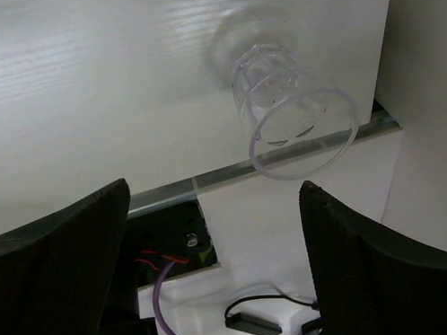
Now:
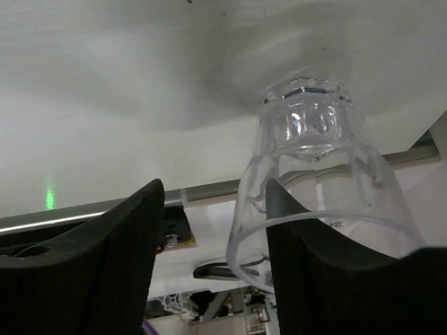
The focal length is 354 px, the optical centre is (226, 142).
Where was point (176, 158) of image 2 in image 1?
[185, 134]
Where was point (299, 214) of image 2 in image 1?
on the gripper
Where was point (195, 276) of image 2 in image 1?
[226, 323]
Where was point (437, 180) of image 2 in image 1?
[407, 148]
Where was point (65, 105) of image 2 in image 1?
[107, 77]
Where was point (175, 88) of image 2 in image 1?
[175, 58]
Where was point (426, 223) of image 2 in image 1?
[414, 192]
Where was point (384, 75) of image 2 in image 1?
[314, 39]
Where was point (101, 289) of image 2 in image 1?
on the gripper
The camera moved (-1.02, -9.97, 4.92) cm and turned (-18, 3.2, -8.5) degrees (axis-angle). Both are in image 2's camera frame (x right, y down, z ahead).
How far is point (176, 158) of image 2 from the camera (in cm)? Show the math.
Match in image 1: (185, 134)
Lens distortion: small
Corrected for the turn = (185, 134) rotated by (18, -3.2, 8.5) degrees = (172, 10)
Disparity in y = 10 − 158 = -148 px
Pixels from centre = 10 − 142 = -132 px
Depth = (focal length × move down − pixels from centre × move ahead) ÷ disparity = (354 × (-9.97) − (-132) × 4.92) ÷ (-148) = (-3529.38 − (-649.44)) ÷ (-148) = -2879.94 ÷ (-148) = 19.5 cm
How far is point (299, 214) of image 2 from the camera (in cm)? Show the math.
Match in image 1: it moves with the camera, so can't triangulate
Depth by eye ≈ 10.3 cm
